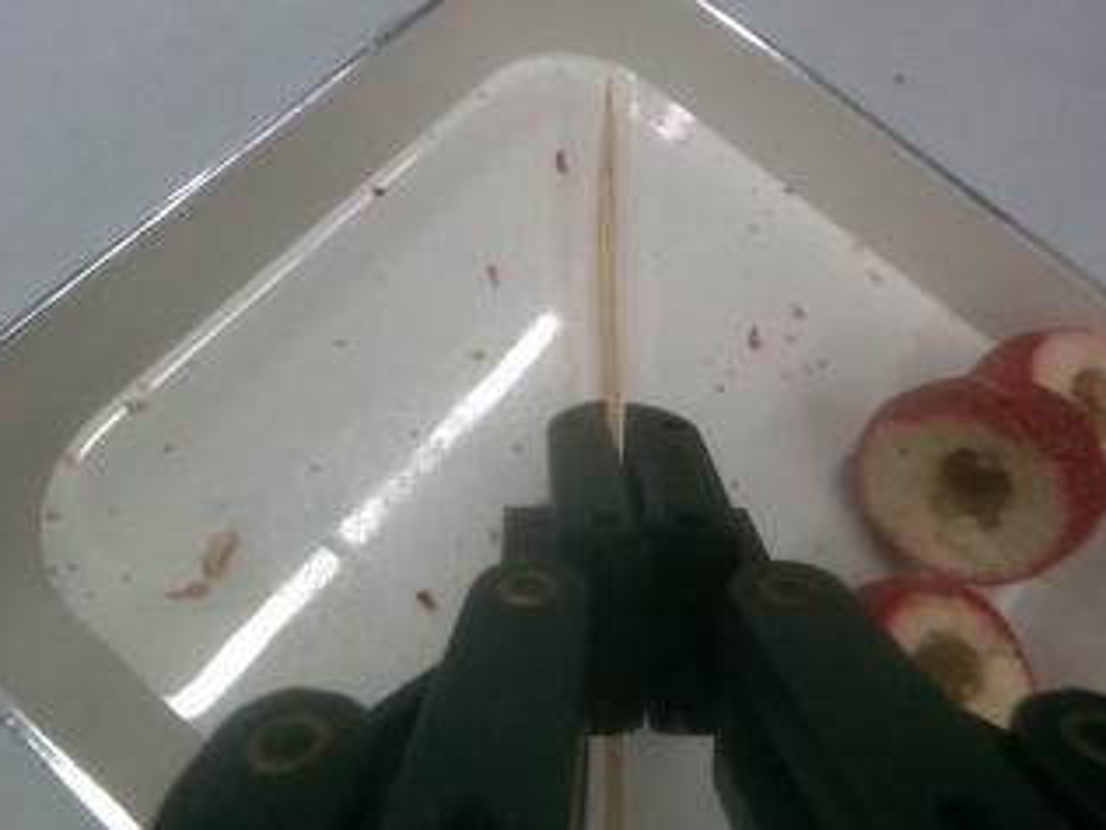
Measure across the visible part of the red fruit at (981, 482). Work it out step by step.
Physical span ≈ 3.0 cm
Edge pixels: (981, 379), (981, 583)
Apparent span = 583 - 379 = 204 px
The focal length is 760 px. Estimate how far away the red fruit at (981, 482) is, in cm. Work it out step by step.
Distance from the camera = focal length · physical span / apparent span = 760 · 3.0 / 204 = 11.2 cm
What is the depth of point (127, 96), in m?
0.13
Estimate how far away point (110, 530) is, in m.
0.11
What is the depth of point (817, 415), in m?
0.13
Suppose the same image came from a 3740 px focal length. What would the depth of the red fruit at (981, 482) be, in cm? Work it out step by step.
Distance from the camera = focal length · physical span / apparent span = 3740 · 3.0 / 204 = 55.0 cm
